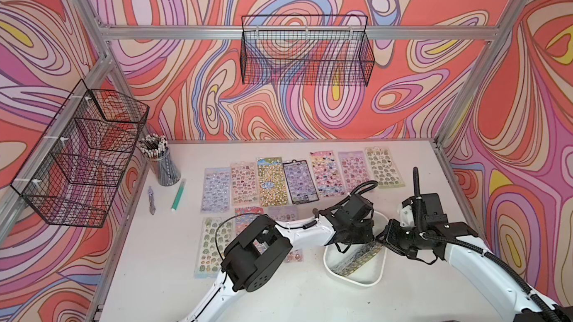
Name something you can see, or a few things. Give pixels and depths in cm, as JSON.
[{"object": "blue grey pen", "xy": [150, 192], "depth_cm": 105.4}, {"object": "mesh pen cup with pens", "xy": [154, 148], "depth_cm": 96.5}]
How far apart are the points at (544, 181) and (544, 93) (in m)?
0.223
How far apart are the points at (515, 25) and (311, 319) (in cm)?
100.8
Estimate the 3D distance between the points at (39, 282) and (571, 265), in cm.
123.0
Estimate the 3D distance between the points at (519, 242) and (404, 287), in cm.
34.7
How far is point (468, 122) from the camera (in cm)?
109.6
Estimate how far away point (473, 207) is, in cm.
106.9
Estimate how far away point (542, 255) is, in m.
0.786
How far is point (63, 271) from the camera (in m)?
0.780
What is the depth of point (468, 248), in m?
0.558
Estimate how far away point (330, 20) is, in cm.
91.7
